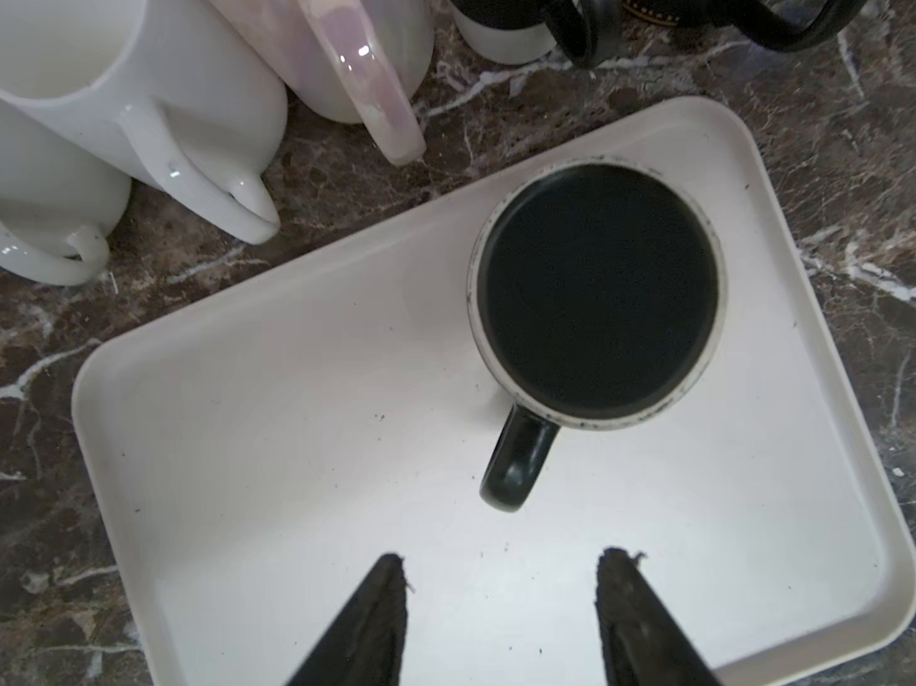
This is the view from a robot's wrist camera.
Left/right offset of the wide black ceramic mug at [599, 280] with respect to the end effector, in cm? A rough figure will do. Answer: About 3 cm right, I think.
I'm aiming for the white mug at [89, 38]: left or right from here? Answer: It's left for the white mug at [89, 38].
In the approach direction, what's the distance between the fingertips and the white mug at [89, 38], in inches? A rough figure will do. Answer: 7 in more.
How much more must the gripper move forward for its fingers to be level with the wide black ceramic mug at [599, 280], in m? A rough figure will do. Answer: Estimated 0.06 m.
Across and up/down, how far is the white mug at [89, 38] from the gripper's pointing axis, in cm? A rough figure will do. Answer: Shift 18 cm left and 11 cm up.
